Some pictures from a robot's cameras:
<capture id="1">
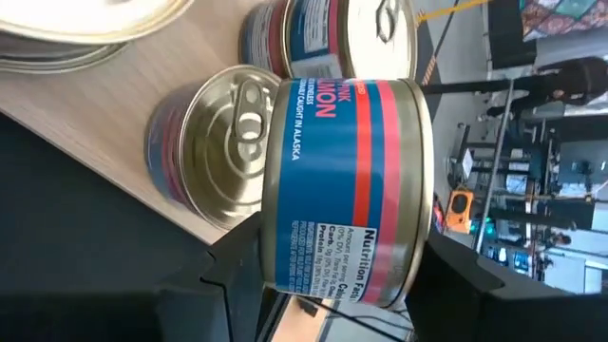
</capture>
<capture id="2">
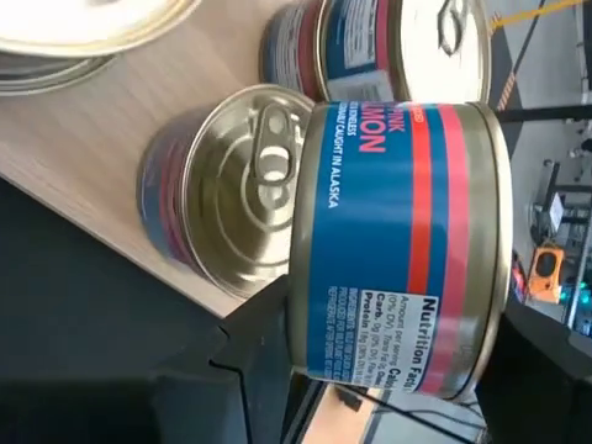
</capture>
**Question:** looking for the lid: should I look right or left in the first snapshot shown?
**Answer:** left

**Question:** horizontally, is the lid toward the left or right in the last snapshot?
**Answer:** left

